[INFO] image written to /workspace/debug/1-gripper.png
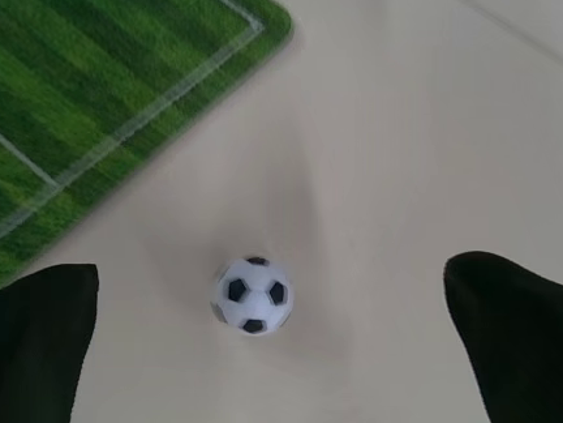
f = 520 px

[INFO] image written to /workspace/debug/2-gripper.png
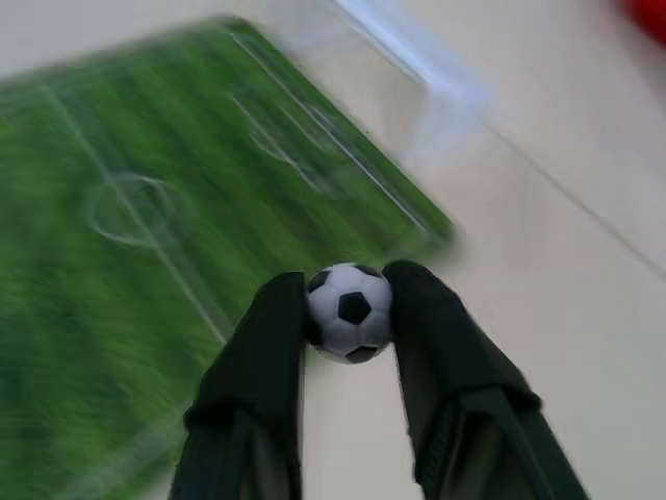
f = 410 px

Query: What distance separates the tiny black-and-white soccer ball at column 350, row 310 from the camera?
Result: 8.3 centimeters
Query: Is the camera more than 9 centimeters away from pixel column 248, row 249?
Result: yes
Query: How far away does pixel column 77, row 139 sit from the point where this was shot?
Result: 19.5 centimeters
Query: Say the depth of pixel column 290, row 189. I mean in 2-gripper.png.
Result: 19.5 centimeters
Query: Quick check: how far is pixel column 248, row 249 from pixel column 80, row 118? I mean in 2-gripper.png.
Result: 11.3 centimeters
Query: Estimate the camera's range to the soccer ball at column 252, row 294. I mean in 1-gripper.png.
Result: 13.4 centimeters
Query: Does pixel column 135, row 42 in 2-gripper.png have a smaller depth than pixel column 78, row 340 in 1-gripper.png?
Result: no
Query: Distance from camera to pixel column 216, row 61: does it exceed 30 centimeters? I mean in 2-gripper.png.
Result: no
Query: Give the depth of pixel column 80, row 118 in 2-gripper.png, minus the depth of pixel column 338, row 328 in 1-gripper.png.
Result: 4.2 centimeters
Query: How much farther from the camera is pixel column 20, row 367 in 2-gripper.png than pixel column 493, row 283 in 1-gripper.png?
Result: 5.6 centimeters
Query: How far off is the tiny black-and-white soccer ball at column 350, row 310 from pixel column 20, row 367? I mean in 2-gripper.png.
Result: 13.1 centimeters
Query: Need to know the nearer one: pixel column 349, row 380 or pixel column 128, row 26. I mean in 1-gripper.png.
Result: pixel column 349, row 380
